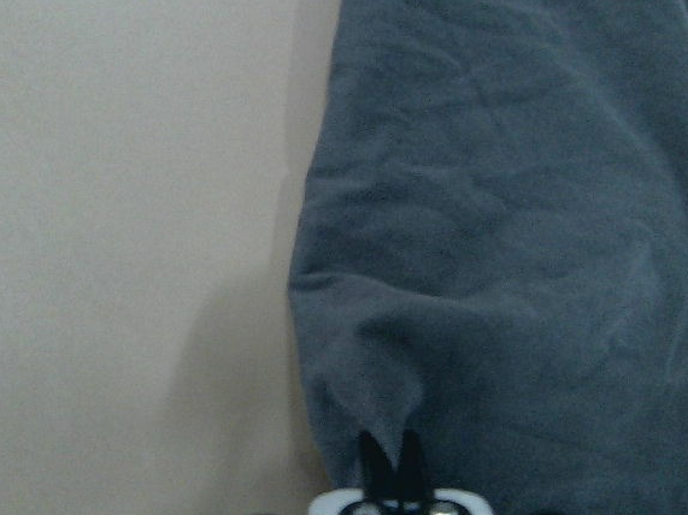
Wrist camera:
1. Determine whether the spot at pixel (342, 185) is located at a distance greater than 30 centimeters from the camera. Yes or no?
No
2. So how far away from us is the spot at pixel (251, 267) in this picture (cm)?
The depth is 17.1 centimeters.
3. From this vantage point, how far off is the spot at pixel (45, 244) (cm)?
Close to 14.7 centimeters.
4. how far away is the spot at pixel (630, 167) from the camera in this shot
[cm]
Looks like 22.6 centimeters.
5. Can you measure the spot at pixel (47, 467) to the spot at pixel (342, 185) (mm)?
Looks like 113 millimeters.
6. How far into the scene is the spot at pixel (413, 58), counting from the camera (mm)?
The camera is 203 millimeters from the spot at pixel (413, 58).
